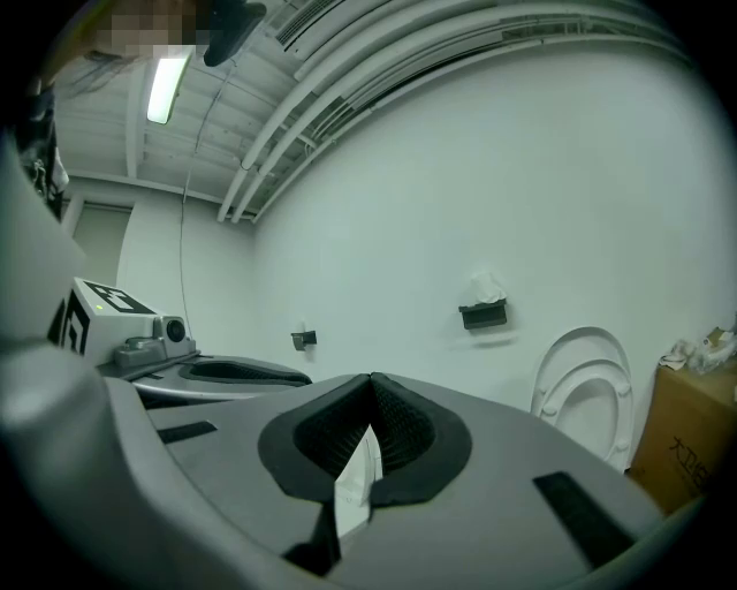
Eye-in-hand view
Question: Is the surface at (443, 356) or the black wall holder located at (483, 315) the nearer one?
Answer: the black wall holder located at (483, 315)

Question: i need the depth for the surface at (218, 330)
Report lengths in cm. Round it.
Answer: roughly 157cm

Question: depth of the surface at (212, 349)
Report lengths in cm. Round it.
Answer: roughly 147cm

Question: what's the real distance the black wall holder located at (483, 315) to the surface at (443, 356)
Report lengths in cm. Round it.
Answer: roughly 26cm

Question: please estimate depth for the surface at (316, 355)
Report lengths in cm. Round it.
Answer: roughly 126cm

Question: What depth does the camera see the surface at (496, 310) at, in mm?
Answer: roughly 604mm

